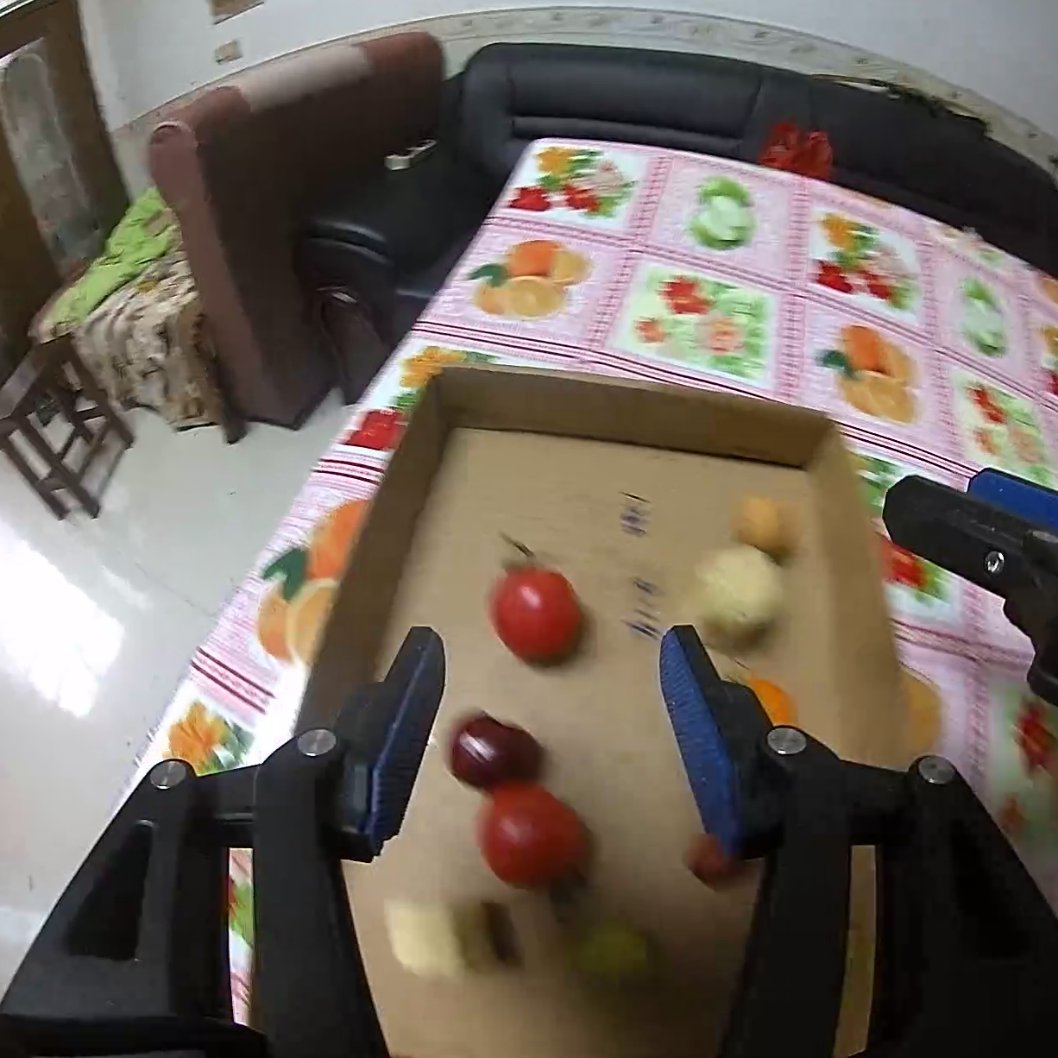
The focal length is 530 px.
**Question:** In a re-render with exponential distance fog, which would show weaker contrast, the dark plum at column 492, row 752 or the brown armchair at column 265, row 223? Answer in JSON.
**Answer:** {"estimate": "the brown armchair"}

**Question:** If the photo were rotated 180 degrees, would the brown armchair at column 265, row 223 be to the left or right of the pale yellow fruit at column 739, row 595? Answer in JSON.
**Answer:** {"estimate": "right"}

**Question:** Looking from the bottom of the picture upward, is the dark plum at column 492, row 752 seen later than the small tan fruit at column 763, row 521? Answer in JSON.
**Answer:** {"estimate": "no"}

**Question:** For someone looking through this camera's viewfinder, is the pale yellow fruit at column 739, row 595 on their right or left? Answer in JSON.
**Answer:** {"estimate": "right"}

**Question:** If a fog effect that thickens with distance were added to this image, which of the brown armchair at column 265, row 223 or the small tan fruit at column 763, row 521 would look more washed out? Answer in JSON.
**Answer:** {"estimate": "the brown armchair"}

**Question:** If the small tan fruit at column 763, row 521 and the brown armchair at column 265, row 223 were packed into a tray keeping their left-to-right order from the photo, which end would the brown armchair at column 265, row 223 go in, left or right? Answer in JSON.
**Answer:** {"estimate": "left"}

